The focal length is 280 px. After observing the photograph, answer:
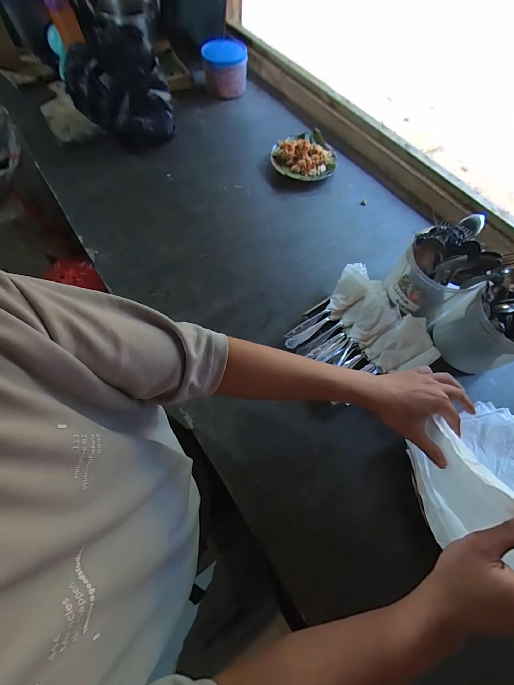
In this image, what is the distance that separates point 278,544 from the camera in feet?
1.448

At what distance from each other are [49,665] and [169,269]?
61.7 centimetres

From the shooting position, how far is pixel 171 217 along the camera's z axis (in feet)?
2.515

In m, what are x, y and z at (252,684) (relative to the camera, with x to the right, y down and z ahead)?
(-0.004, 0.314, 0.260)

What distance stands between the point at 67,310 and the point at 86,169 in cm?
81.9

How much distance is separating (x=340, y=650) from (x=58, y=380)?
0.349m

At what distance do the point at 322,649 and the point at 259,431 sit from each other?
0.900ft

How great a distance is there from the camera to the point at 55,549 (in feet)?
0.655

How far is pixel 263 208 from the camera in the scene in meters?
0.736

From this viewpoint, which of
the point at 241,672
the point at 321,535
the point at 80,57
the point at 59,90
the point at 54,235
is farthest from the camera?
the point at 54,235

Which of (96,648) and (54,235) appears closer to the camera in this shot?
(96,648)

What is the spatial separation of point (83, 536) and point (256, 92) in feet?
4.131

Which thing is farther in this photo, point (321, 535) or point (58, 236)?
point (58, 236)

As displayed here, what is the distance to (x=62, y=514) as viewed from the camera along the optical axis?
21.1cm

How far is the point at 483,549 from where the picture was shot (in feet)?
0.824

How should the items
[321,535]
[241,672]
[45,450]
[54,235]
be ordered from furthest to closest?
[54,235]
[321,535]
[241,672]
[45,450]

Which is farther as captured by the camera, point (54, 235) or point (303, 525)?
point (54, 235)

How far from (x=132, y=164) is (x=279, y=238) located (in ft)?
1.689

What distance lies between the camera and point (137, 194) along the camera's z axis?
0.811 m

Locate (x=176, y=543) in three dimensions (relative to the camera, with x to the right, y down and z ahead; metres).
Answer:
(-0.098, 0.245, 0.343)

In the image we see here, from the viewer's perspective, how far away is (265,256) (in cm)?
65.7

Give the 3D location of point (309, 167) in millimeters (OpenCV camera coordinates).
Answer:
(144, -478, 772)

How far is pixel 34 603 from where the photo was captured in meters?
0.182
